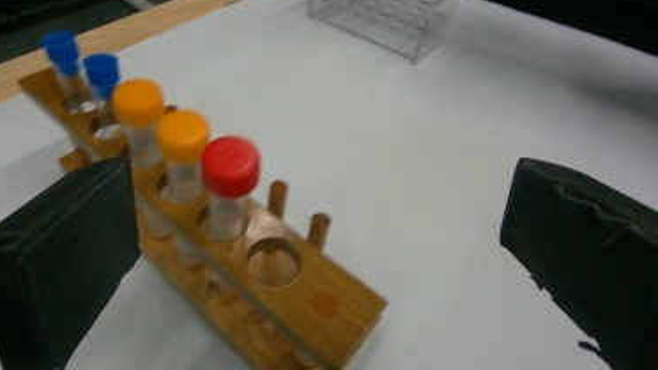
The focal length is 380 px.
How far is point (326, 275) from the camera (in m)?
0.15
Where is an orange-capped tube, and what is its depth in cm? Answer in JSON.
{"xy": [138, 94], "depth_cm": 16.5}
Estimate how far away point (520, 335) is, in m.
0.23
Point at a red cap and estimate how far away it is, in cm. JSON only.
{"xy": [229, 154], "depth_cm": 13.9}
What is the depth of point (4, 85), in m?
0.39
